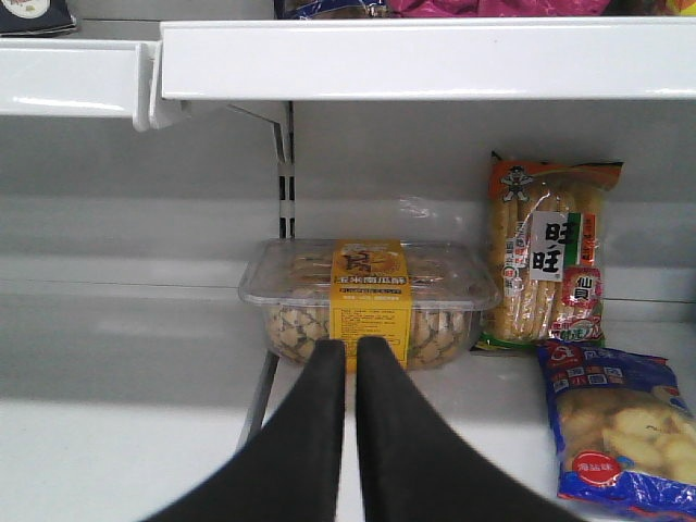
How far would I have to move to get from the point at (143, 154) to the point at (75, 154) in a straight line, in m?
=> 0.076
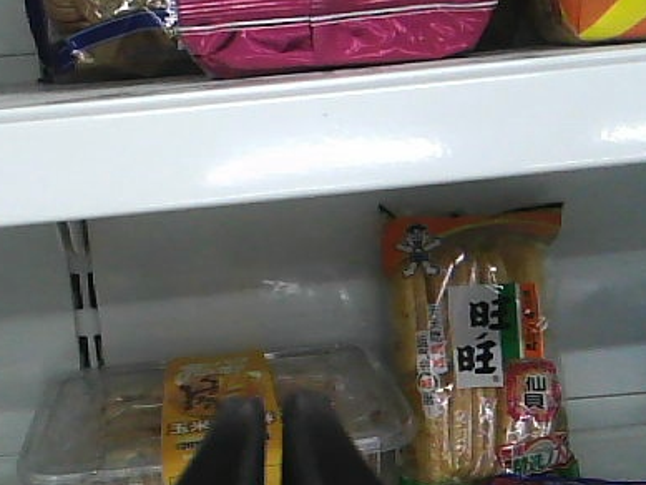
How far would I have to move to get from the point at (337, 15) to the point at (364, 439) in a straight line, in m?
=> 0.266
